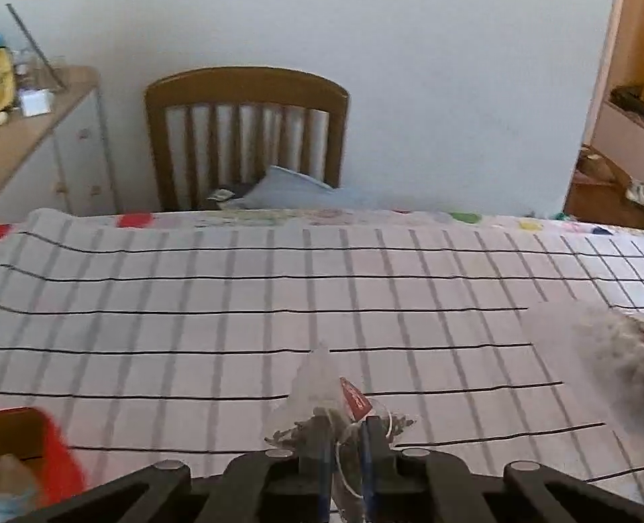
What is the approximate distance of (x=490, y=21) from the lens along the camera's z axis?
42.67 inches

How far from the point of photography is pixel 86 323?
412 mm

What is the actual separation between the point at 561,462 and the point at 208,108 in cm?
101.9

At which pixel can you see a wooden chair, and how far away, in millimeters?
[247,134], 1140 millimeters

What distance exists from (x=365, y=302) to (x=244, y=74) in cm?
73.9

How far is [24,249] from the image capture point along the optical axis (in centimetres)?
45.8

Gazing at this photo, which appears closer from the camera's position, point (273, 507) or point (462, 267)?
point (273, 507)

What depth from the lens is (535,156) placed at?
1317mm

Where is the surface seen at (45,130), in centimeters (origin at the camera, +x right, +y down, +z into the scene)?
(-48.5, -23.9, 76.8)

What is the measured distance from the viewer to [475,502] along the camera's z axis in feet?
0.255

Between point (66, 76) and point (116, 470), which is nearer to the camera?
point (116, 470)

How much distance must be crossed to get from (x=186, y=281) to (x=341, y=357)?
0.561 ft

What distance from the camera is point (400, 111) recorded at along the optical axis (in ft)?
3.953

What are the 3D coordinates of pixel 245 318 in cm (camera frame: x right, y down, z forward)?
(-6.6, 4.9, 42.8)

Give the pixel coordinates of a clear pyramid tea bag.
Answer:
(334, 422)

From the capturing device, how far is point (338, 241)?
52.9 cm

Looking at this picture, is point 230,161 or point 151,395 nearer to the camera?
point 151,395

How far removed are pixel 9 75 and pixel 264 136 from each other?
1.934 ft

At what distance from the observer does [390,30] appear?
108.2cm
